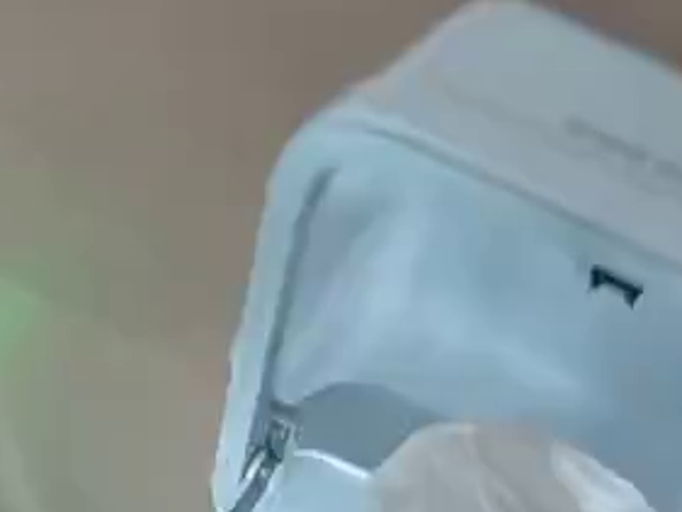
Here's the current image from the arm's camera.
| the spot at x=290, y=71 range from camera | 33.6 centimeters. |
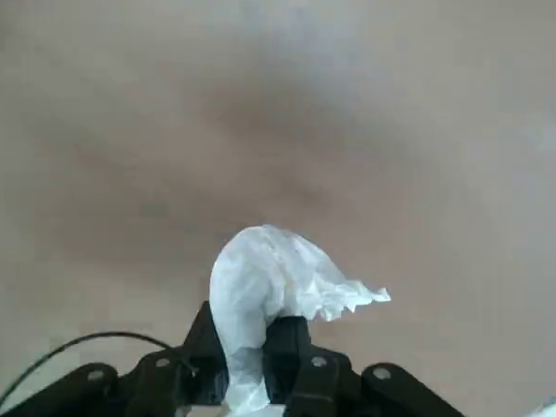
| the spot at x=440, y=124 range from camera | 30.5 centimeters. |
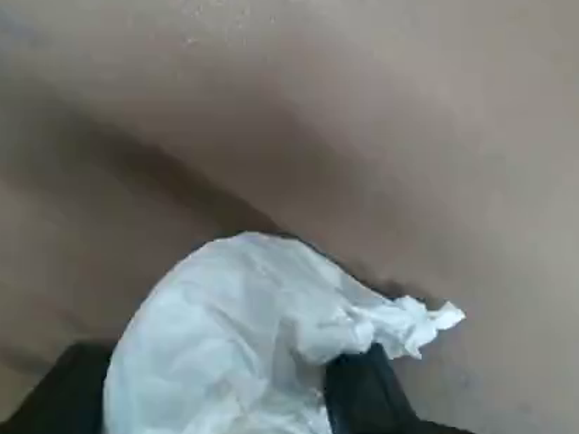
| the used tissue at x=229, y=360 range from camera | 12.8 centimeters. |
